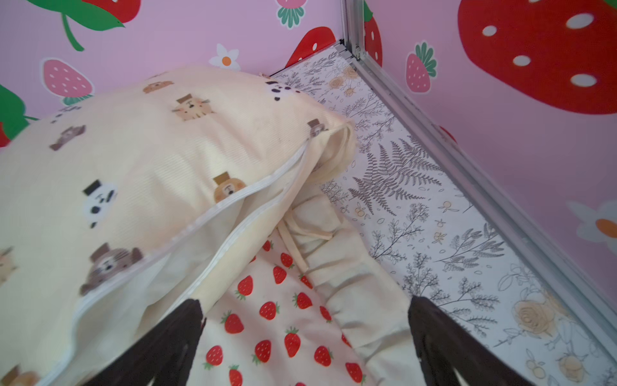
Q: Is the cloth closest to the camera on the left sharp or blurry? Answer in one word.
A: Blurry
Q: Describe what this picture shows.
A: Cream fabric with animal faces lies over white cloth with a red fruit print on a floral surface, beside pink walls with fruit and flower pictures, with two dark gripper fingers at the bottom.
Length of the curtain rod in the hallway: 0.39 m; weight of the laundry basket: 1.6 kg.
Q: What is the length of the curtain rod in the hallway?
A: The curtain rod in the hallway is 0.39 m long.
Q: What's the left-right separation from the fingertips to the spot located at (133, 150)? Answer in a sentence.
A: The side-to-side move that centers the gripper on the spot located at (133, 150) is 5.4 inches to the left.
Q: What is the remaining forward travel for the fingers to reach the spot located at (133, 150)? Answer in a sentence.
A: Ignoring sideways offset, the spot located at (133, 150) is ahead of the fingertips along the tool axis by 4.1 inches.
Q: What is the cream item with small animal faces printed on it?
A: It is a piece of fabric, possibly a blanket or cover, with a pale edge.
